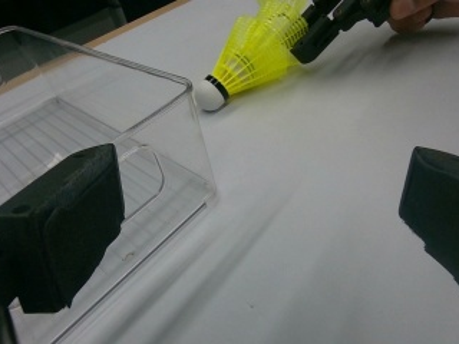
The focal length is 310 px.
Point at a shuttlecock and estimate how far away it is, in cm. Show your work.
Pixel: (256, 60)
Edge pixels: (232, 28), (273, 79)
Span in pixels = √((273 - 232)² + (79 - 28)²) = 65 px
True span ≈ 5.8 cm
Depth = focal length × true span / span in pixels = 310 × 5.8 / 65 = 27.7 cm
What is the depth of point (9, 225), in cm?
6.2
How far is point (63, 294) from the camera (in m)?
0.07
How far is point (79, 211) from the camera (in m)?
0.07
